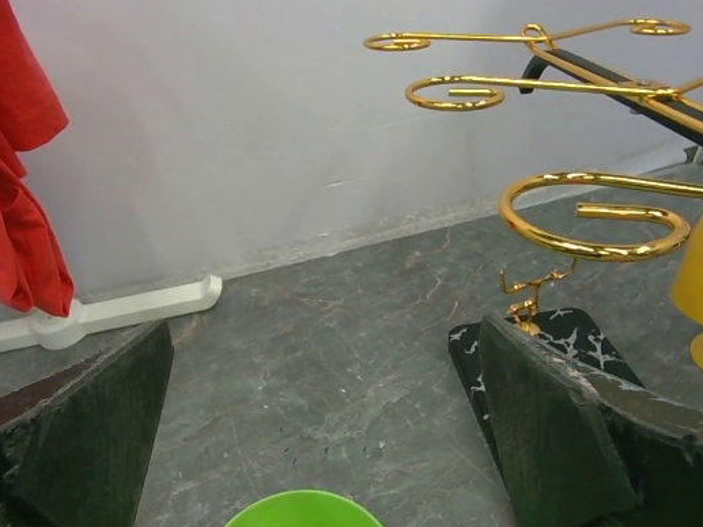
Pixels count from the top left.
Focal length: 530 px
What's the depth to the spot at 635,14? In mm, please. The z-distance from the camera to the spot at 635,14 is 657 mm.
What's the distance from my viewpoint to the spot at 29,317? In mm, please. The camera depth at the spot at 29,317 is 573 mm.
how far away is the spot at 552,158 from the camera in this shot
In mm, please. The image puts the spot at 552,158 at a depth of 733 mm.
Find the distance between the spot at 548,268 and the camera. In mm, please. The spot at 548,268 sits 620 mm from the camera.
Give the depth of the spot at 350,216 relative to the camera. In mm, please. The spot at 350,216 has a depth from the camera of 670 mm.
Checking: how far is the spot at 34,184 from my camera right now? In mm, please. The range from the camera to the spot at 34,184 is 539 mm.
